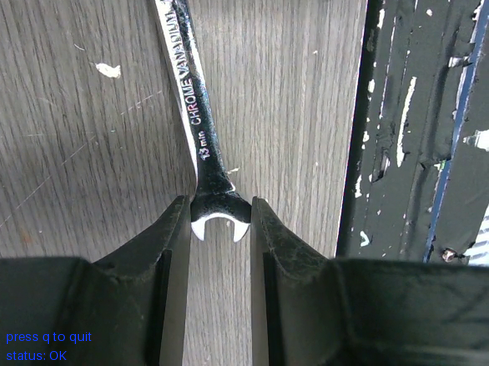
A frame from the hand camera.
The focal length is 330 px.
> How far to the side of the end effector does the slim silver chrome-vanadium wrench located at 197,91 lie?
left 0.8 centimetres
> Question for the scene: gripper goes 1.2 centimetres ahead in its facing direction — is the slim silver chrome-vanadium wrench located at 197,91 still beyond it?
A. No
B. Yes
B. Yes
